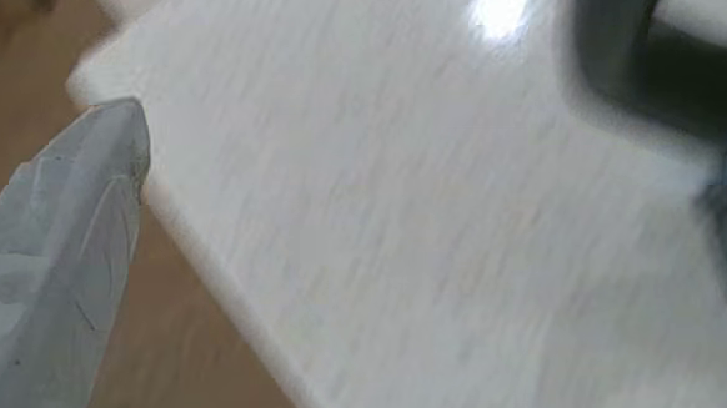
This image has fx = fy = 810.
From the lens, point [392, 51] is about 12 inches away.
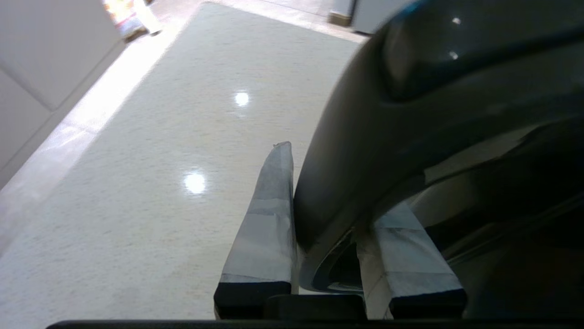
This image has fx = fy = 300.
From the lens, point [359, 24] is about 59 inches away.
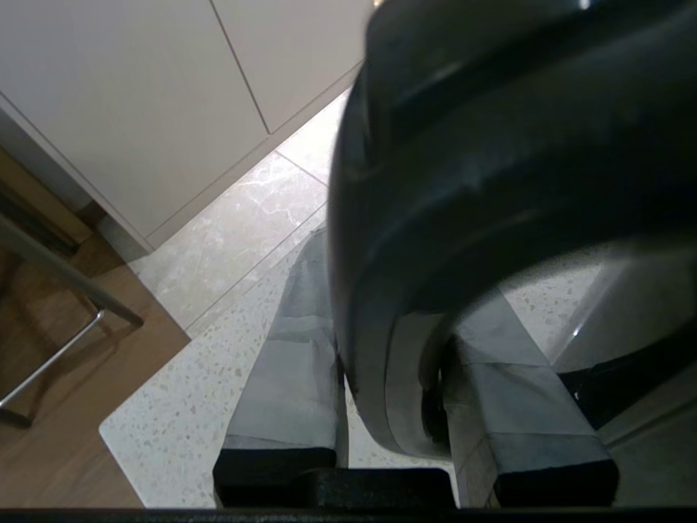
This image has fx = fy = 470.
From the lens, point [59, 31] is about 39 inches away.
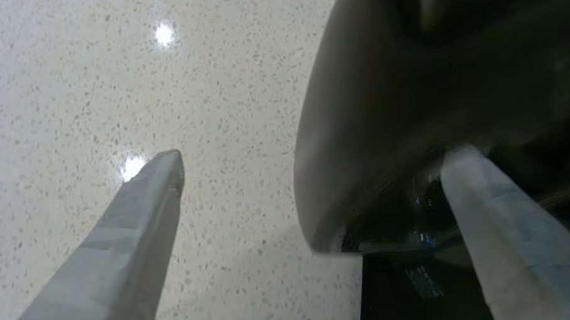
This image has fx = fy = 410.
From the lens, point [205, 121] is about 12 inches away.
